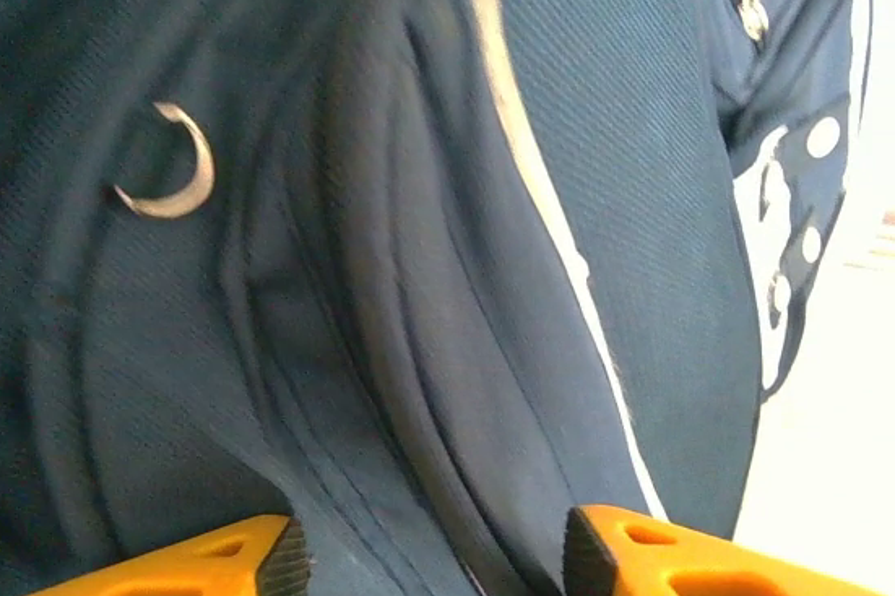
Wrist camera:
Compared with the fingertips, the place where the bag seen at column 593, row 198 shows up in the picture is higher.
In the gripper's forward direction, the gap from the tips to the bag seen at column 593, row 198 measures 5.9 cm.
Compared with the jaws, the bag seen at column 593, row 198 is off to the right.
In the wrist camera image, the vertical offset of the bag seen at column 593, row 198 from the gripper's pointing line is 3.4 cm up.
